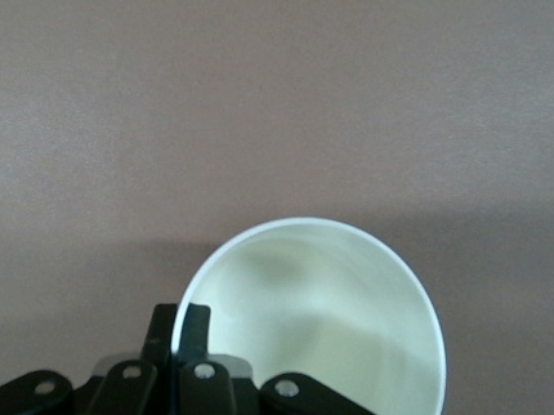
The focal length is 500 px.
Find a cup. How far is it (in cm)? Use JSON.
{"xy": [308, 297], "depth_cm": 20.4}
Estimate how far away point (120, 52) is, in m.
0.231
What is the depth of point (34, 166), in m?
0.229
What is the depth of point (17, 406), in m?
0.104
